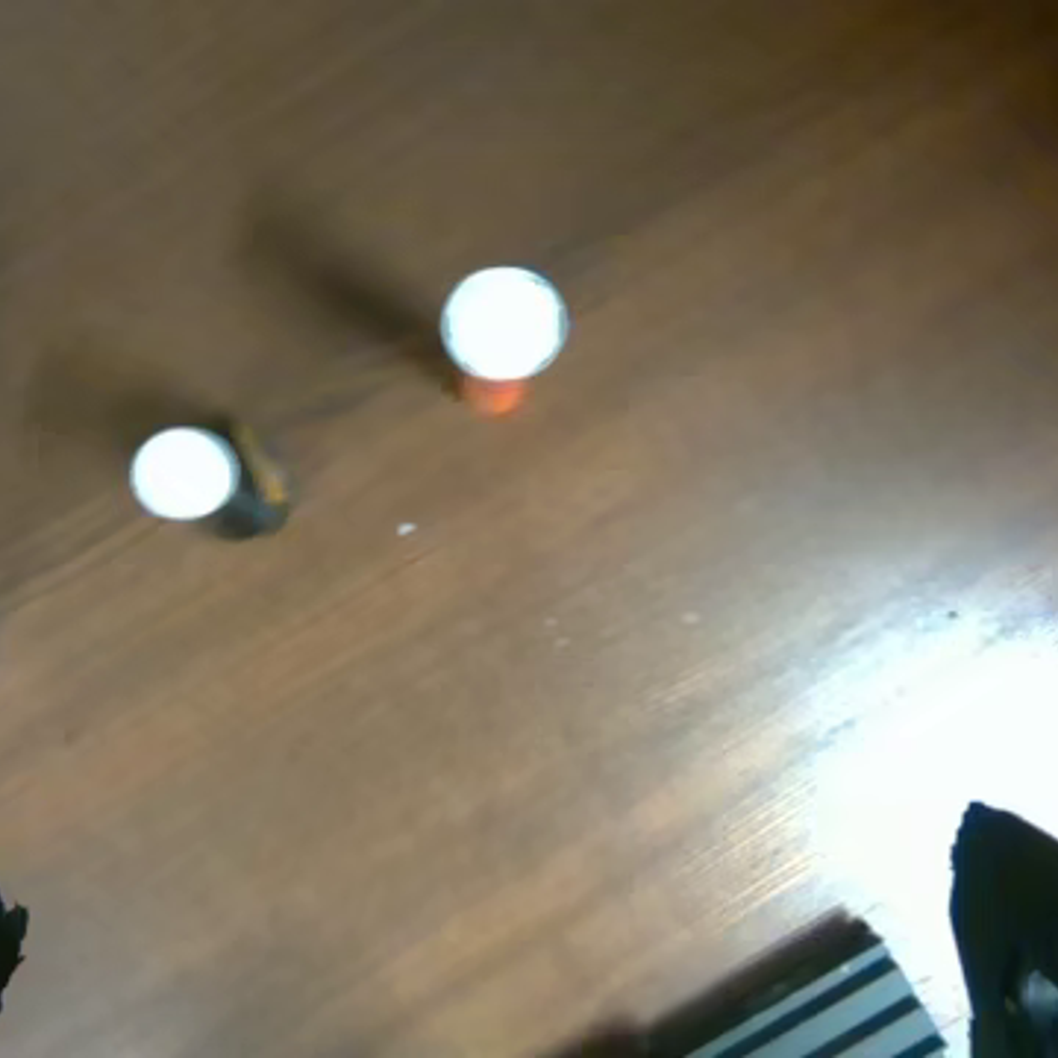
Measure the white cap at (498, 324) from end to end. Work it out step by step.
Physical size ≈ 3.9 cm
Edges: (442, 324), (568, 324)
Size in the image = 568 - 442 = 126 px
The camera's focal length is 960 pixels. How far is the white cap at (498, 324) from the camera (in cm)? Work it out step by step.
Depth = focal length × physical size / size in the image = 960 × 3.9 / 126 = 29.7 cm
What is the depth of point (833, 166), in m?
0.422
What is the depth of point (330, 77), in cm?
43.1
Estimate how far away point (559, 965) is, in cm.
43.1
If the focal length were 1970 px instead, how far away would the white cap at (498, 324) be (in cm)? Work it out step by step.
Depth = focal length × physical size / size in the image = 1970 × 3.9 / 126 = 61.0 cm
